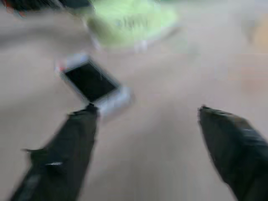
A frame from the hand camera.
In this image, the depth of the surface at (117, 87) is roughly twenty-two centimetres.
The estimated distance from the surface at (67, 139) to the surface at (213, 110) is eight centimetres.
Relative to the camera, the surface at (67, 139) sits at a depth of six centimetres.
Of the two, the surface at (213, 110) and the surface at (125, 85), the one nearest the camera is the surface at (213, 110).
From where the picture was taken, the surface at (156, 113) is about twenty centimetres away.
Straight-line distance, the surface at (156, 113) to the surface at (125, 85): six centimetres.
